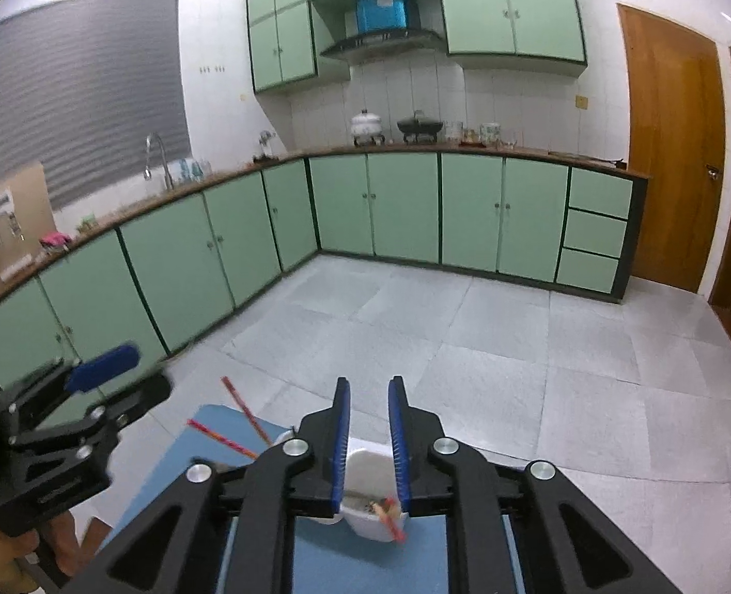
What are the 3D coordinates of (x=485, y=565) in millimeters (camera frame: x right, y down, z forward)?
(22, 50, 40)

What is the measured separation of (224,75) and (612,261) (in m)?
2.922

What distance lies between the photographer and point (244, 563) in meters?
0.040

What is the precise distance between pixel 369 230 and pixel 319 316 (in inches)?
30.36

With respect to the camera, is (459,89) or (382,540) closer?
(382,540)

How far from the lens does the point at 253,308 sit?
6.051 feet

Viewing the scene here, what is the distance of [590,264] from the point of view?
58.71 inches

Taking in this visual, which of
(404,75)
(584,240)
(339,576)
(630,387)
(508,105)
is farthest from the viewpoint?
(404,75)

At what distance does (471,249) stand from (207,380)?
5.354ft

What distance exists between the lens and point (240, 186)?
1646 millimetres

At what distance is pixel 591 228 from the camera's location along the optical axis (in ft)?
4.584

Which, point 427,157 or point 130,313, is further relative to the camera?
point 427,157

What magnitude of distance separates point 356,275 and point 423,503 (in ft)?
6.702

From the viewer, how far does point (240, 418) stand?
49.6cm

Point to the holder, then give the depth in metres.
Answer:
(369, 516), 0.239 metres

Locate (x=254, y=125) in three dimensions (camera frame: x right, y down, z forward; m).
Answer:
(-0.908, -1.411, 2.227)

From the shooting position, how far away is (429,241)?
6.468 feet

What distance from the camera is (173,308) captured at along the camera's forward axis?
4.610 feet
